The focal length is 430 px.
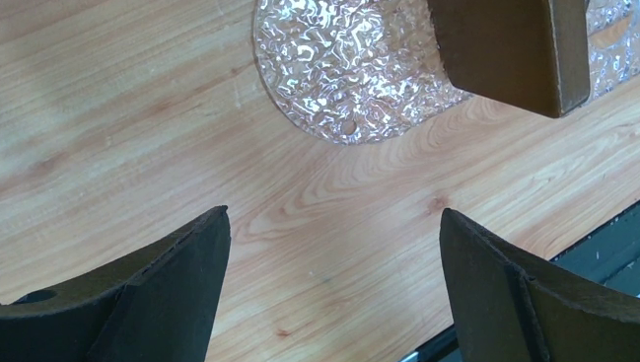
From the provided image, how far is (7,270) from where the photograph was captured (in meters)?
0.203

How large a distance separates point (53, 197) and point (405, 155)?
18.5 cm

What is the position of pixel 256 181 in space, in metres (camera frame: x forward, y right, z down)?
(0.230, -0.033, 0.000)

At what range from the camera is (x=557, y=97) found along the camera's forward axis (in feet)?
0.558

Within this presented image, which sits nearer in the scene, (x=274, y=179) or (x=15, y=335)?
(x=15, y=335)

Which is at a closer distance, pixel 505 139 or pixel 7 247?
pixel 7 247

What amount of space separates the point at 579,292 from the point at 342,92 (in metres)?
0.166

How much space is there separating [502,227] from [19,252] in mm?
298

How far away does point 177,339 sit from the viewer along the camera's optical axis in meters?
0.102

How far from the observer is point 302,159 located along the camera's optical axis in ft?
0.769

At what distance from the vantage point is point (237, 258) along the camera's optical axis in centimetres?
24.5

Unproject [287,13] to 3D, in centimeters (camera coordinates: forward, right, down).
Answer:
(20.1, -1.5, -8.0)

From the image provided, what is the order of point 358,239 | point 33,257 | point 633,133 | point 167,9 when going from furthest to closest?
1. point 633,133
2. point 358,239
3. point 33,257
4. point 167,9

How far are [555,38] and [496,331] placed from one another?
0.119m

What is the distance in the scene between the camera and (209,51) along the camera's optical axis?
0.196 metres

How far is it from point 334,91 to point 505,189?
0.157m

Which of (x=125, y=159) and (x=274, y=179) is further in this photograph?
(x=274, y=179)

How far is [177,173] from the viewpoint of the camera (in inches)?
8.40

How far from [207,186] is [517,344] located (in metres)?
0.170

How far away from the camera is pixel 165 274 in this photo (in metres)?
0.095

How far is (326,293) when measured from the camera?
27.8cm

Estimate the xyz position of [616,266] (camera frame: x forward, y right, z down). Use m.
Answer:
(0.389, 0.280, 0.081)

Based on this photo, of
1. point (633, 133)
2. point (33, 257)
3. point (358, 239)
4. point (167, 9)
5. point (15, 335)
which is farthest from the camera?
point (633, 133)
